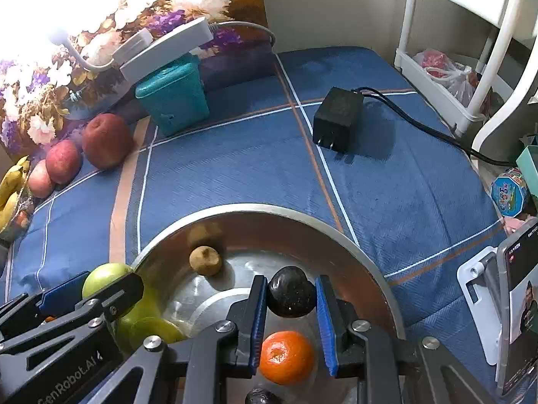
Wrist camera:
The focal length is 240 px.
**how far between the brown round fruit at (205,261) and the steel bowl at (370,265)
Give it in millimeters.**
Around 126 mm.

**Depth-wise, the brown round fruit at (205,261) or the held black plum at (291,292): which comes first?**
The held black plum sits closer.

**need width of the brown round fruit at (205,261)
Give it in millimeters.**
The brown round fruit at (205,261): about 29 mm.

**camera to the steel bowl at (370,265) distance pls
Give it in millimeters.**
Approximately 157 mm.

